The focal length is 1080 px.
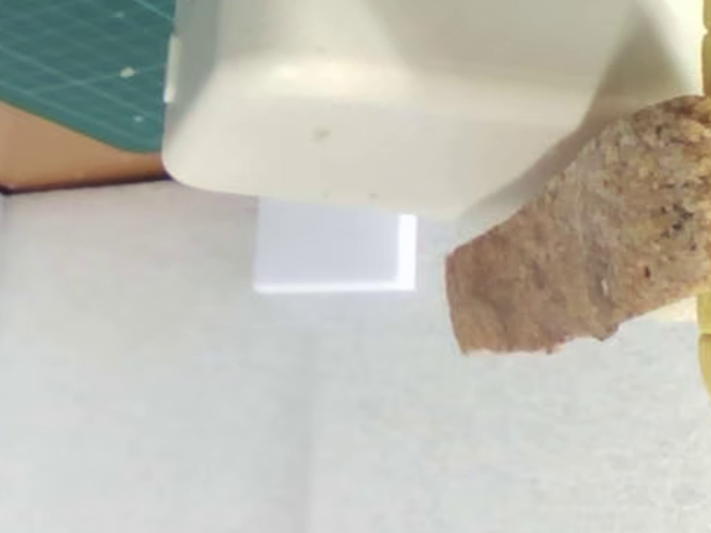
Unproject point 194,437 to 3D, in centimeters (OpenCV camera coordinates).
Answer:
(-7.4, 8.1, 51.4)

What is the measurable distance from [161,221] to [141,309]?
46 millimetres

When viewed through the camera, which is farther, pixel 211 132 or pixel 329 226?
pixel 329 226

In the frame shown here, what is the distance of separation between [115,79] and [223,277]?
0.461 ft

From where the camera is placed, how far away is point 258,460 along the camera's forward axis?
0.494 meters

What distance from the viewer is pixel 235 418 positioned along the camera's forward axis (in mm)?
504

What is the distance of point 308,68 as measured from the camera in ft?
0.752

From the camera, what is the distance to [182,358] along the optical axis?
524 millimetres

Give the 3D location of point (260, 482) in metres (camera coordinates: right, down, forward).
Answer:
(-0.041, 0.096, 0.493)

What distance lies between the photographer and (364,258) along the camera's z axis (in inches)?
18.40

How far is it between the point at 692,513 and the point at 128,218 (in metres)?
0.290

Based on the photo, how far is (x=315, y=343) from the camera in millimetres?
489

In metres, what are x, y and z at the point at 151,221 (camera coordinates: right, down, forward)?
(-0.101, -0.022, 0.549)

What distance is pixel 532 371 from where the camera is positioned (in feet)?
1.444

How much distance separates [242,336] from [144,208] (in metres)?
0.095

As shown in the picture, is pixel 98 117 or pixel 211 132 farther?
pixel 98 117

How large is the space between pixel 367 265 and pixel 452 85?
9.15 inches

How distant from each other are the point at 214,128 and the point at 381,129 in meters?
0.040

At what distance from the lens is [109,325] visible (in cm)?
55.1

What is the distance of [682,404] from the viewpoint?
1.356 feet
